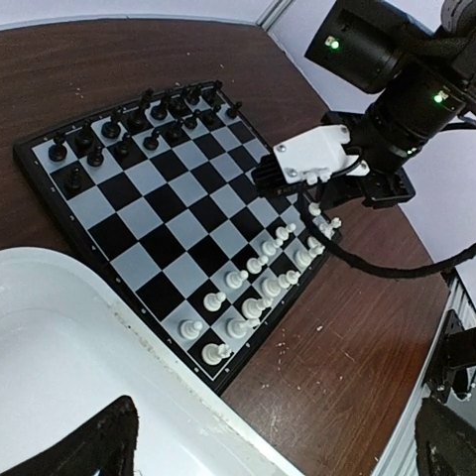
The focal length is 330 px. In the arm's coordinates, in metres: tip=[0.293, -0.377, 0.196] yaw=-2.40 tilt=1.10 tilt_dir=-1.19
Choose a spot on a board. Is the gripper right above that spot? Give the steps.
Board: pixel (168, 218)
Going straight down, the gripper lands at: (141, 418)
Gap right in the image ≈ -0.010 m (measured parallel to the ground, though from here the point appears right of the landing spot)
Gap up in the image ≈ 0.172 m
Image right, in the arm's axes = (cos(yaw), sin(yaw)) = (cos(-2.40), sin(-2.40)) = (-0.737, -0.675)
Image up, in the arm's axes = (-sin(yaw), cos(yaw)) = (0.675, -0.737)
Move = gap right * image right + gap up * image up = -0.010 * (-0.737, -0.675) + 0.172 * (0.675, -0.737) = (0.123, -0.120) m
Target = tip + move = (0.293, -0.377) + (0.123, -0.120) = (0.416, -0.497) m
Length of the move = sqrt(0.123^2 + (-0.120)^2) = 0.172 m
Lined up (within 0.02 m)? 0.172 >= 0.02, so no
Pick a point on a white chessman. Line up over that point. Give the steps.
White chessman: pixel (213, 352)
Going straight down, the gripper lands at: (141, 418)
Gap right in the image ≈ 0.048 m
Gap up in the image ≈ 0.061 m
Image right, in the arm's axes = (cos(yaw), sin(yaw)) = (cos(-2.40), sin(-2.40)) = (-0.737, -0.675)
Image up, in the arm's axes = (-sin(yaw), cos(yaw)) = (0.675, -0.737)
Move = gap right * image right + gap up * image up = 0.048 * (-0.737, -0.675) + 0.061 * (0.675, -0.737) = (0.006, -0.077) m
Target = tip + move = (0.293, -0.377) + (0.006, -0.077) = (0.299, -0.454) m
Length of the move = sqrt(0.006^2 + (-0.077)^2) = 0.077 m
Lined up to begin with (within 0.02 m)? 0.077 >= 0.02, so no
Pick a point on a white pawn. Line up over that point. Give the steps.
White pawn: pixel (213, 299)
Going straight down, the gripper lands at: (141, 418)
Gap right in the image ≈ 0.043 m
Gap up in the image ≈ 0.107 m
Image right, in the arm's axes = (cos(yaw), sin(yaw)) = (cos(-2.40), sin(-2.40)) = (-0.737, -0.675)
Image up, in the arm's axes = (-sin(yaw), cos(yaw)) = (0.675, -0.737)
Move = gap right * image right + gap up * image up = 0.043 * (-0.737, -0.675) + 0.107 * (0.675, -0.737) = (0.041, -0.108) m
Target = tip + move = (0.293, -0.377) + (0.041, -0.108) = (0.334, -0.485) m
Length of the move = sqrt(0.041^2 + (-0.108)^2) = 0.116 m
Lined up to begin with (within 0.02 m)? 0.116 >= 0.02, so no
